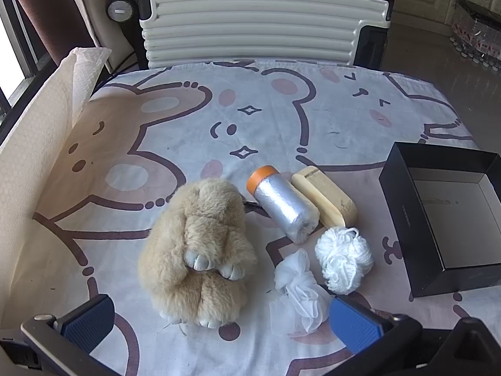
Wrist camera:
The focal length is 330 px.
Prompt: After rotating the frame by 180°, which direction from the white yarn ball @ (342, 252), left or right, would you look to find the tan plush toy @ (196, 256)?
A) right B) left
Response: A

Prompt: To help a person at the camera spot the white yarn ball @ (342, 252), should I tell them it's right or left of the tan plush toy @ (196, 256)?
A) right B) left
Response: A

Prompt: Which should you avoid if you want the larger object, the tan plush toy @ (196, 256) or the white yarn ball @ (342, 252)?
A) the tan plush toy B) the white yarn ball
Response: B

